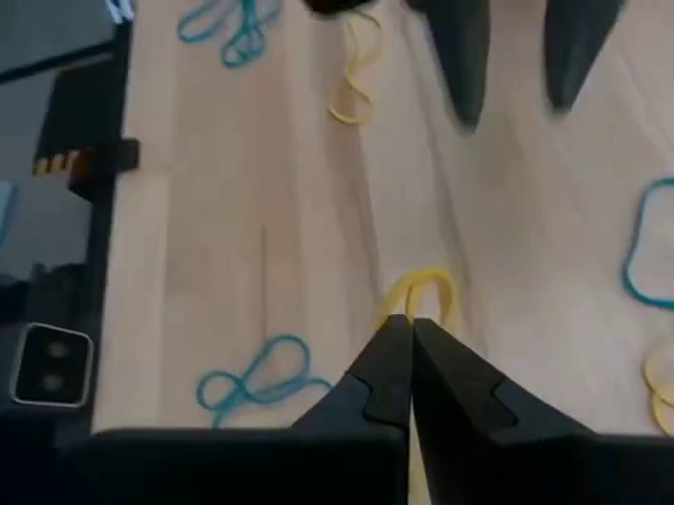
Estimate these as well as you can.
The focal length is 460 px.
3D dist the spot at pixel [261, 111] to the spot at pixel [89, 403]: 9 in
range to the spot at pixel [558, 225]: 9 in
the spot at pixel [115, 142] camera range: 14 in
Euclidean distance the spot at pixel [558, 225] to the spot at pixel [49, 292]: 12 in
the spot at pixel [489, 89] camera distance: 11 in
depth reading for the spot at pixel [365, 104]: 12 in
